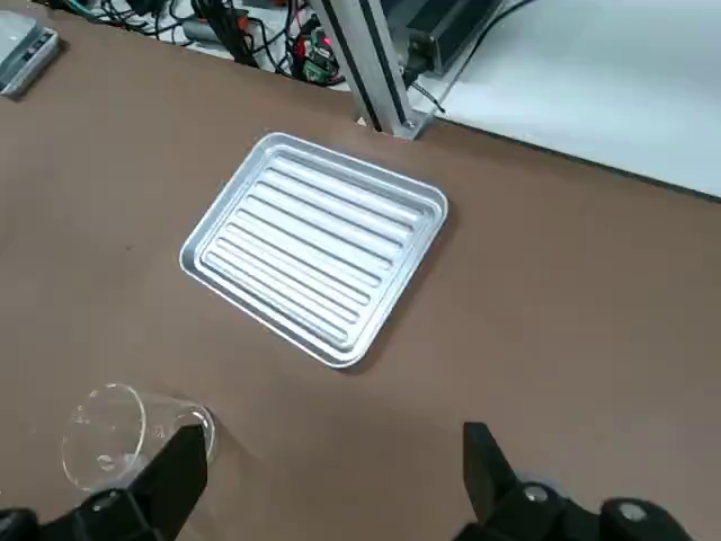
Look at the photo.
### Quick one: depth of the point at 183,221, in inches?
Estimated at 21 inches.

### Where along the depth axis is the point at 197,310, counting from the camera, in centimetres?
That's 48 centimetres.

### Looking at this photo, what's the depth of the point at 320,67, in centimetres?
The camera is 56 centimetres from the point at 320,67.

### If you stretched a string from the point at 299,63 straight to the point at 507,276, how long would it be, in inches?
Close to 16 inches.

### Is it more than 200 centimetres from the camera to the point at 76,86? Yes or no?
no

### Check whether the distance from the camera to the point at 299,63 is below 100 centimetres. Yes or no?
yes

